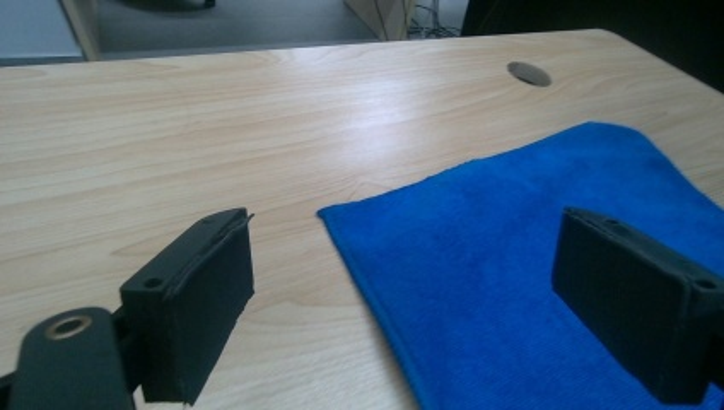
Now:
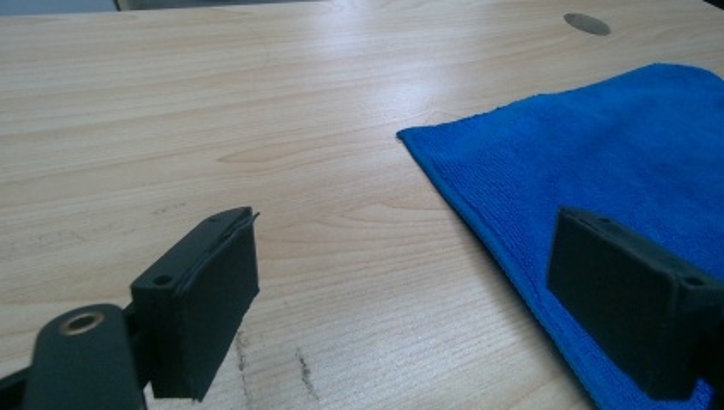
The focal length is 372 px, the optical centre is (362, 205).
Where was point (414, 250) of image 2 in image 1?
[319, 358]
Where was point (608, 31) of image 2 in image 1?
[549, 82]
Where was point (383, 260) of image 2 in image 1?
[283, 374]
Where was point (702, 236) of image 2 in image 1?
hidden
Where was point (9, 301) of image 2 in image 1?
out of view
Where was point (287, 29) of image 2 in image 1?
[216, 86]
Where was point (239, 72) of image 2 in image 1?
[154, 140]
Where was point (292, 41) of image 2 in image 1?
[219, 101]
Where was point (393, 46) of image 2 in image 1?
[328, 104]
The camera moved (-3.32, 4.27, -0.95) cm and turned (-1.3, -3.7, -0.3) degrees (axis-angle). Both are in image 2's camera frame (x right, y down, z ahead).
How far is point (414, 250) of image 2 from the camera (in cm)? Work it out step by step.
In image 1: (319, 358)
Lens distortion: small
With the camera's turn undone = (319, 358) rotated by (1.3, 3.7, 0.3) degrees = (343, 347)
Shift in y = 347 − 250 = 97 px
Pixels from centre = 347 − 205 = 142 px
Depth = (focal length × move down − pixels from centre × move ahead) / shift = (372 × 4.27 − 142 × (-0.95)) / 97 = (1588.44 − (-134.9)) / 97 = 1723.34 / 97 = 17.8 cm
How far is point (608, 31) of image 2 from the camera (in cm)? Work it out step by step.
In image 1: (549, 82)
Lens distortion: small
With the camera's turn undone = (549, 82) rotated by (1.3, 3.7, 0.3) degrees = (583, 69)
Shift in y = 69 − 31 = 38 px
Pixels from centre = 69 − 205 = -136 px
Depth = (focal length × move down − pixels from centre × move ahead) / shift = (372 × 4.27 − (-136) × (-0.95)) / 38 = (1588.44 − 129.2) / 38 = 1459.24 / 38 = 38.4 cm
